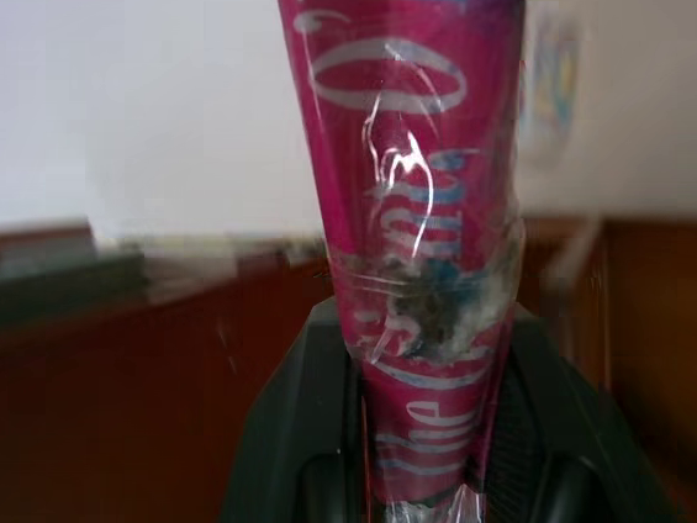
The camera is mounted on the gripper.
Q: Can you tell how far point (429, 439) is from the camera?
A: Approximately 6.8 cm
Q: Distance of point (459, 445) from the lens?
A: Approximately 7.0 cm
Q: I'm checking: point (381, 343) further than 10 cm from the camera? Return a boolean.
A: False
Q: depth from camera for point (411, 486)
A: Approximately 7.4 cm
Q: Report the depth value at point (362, 360).
A: Approximately 6.5 cm
